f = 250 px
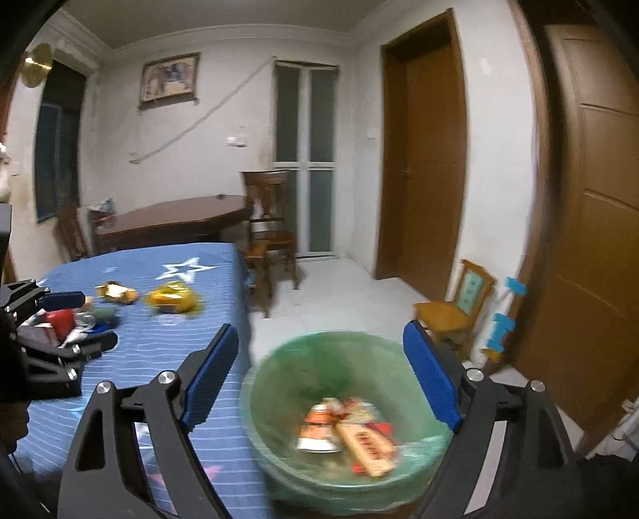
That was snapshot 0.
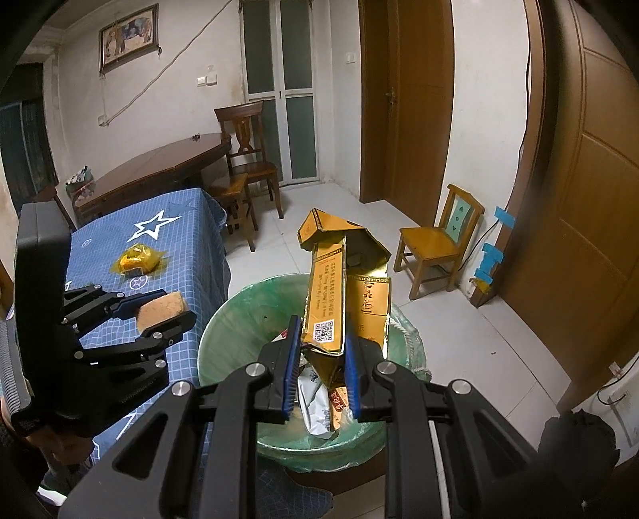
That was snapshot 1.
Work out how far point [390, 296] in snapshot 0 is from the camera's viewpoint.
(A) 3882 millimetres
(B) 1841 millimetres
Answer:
B
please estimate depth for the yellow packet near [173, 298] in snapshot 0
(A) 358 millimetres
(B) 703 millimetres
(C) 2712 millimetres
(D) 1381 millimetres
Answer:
A
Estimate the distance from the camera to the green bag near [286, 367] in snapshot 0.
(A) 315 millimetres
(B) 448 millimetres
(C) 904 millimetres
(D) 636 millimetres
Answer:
A
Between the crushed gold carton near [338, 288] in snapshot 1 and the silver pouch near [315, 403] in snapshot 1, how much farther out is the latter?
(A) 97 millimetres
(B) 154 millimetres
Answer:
B
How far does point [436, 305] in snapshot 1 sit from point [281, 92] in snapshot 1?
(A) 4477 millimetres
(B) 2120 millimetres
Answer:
B
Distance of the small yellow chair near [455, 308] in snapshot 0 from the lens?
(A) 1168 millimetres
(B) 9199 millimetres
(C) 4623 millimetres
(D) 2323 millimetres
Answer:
A
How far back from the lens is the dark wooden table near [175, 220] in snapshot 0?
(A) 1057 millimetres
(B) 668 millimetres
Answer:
A
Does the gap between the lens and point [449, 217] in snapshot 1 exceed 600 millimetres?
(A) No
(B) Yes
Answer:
B
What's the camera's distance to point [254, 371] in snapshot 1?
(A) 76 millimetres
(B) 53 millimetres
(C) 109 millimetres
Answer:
A
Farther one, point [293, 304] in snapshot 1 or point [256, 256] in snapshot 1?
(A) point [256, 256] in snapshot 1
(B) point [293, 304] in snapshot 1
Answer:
A
